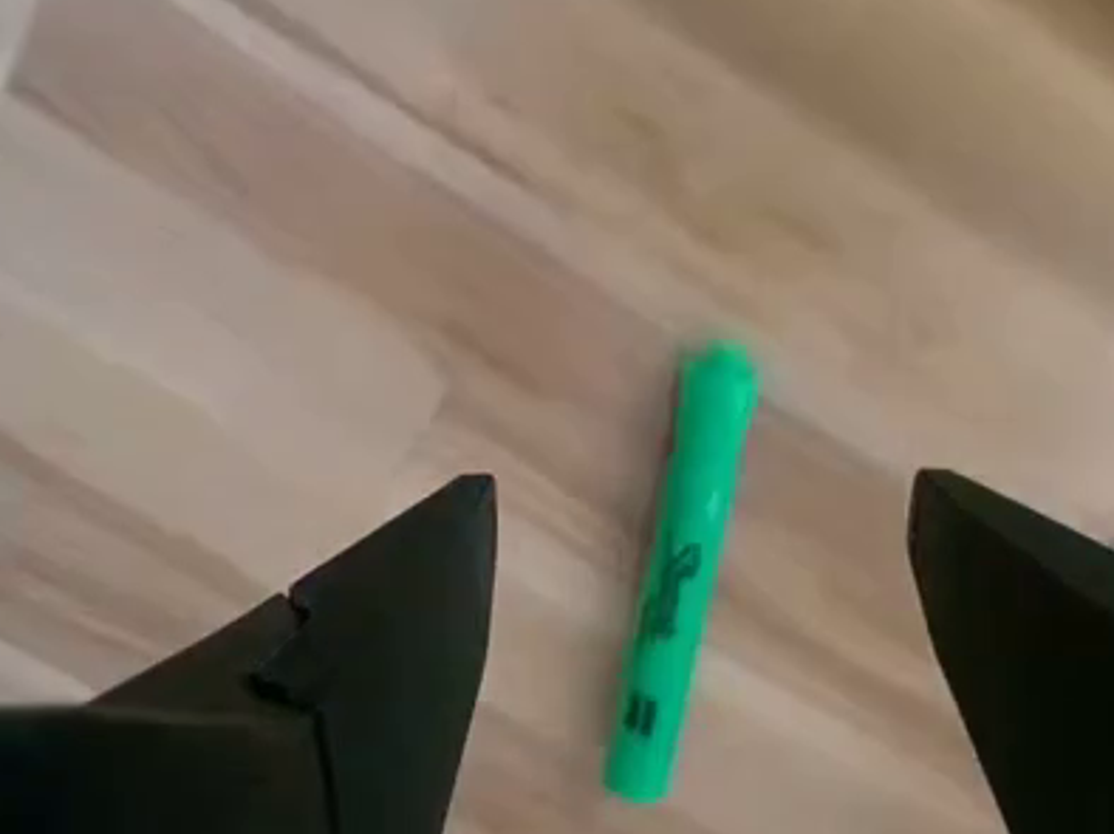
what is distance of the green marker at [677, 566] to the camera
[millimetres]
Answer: About 228 millimetres
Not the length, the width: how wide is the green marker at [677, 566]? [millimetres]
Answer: About 18 millimetres
